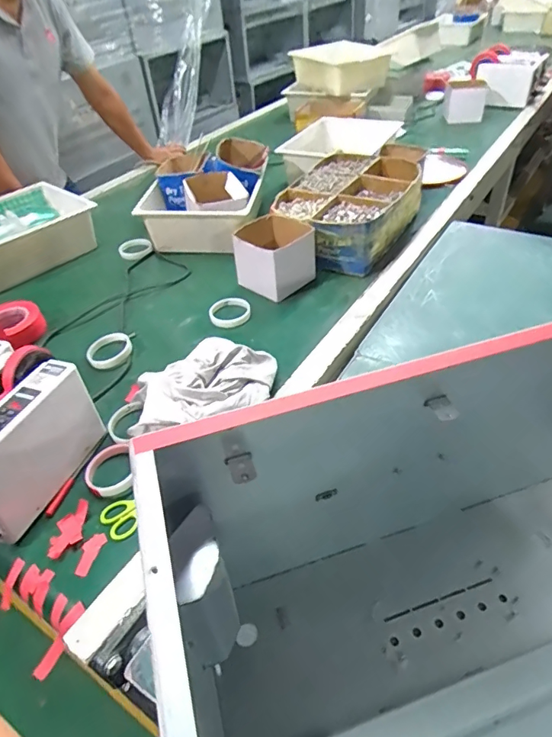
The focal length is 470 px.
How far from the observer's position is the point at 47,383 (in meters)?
0.65

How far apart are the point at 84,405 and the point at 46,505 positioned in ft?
0.47

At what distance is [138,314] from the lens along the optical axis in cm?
100.0

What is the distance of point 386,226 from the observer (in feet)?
3.55

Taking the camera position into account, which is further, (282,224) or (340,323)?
(282,224)

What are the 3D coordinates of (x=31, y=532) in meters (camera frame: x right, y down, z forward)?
(-0.330, 0.222, 0.636)

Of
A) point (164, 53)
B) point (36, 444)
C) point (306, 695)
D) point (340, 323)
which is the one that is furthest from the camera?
point (164, 53)

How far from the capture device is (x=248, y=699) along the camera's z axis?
0.48m

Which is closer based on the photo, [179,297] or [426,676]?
[426,676]

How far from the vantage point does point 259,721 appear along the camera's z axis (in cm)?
46.7

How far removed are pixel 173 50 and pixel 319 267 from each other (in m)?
1.70

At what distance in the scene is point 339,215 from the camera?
105.9 cm

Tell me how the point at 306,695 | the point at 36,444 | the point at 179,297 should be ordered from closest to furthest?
the point at 306,695, the point at 36,444, the point at 179,297

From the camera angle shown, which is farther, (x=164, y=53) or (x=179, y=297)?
(x=164, y=53)

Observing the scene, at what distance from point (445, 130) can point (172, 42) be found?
49.29 inches

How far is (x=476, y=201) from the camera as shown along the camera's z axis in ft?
4.66

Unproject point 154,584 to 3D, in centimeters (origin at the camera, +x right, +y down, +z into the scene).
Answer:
(-6.9, 12.3, 26.9)

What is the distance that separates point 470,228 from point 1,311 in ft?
3.62

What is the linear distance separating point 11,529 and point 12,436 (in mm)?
124

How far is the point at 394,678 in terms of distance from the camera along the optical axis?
1.595ft

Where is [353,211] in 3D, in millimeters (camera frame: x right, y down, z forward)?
(174, -353, 1060)

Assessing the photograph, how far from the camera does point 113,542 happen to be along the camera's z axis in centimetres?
61.7

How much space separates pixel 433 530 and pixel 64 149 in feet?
5.01
